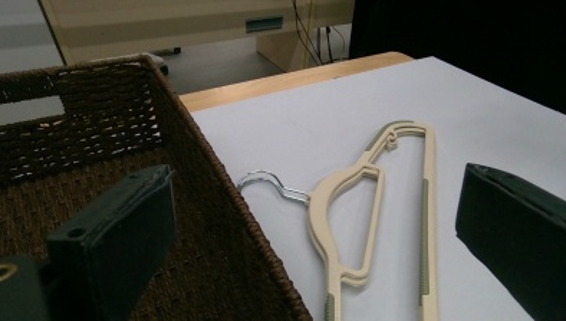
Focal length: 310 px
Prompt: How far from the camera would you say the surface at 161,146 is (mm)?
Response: 396 mm

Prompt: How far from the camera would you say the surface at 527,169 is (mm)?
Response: 415 mm

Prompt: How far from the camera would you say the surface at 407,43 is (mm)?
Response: 1385 mm

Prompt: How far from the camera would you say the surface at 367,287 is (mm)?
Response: 273 mm

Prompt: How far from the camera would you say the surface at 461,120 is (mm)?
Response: 505 mm

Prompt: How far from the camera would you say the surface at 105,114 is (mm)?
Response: 346 mm

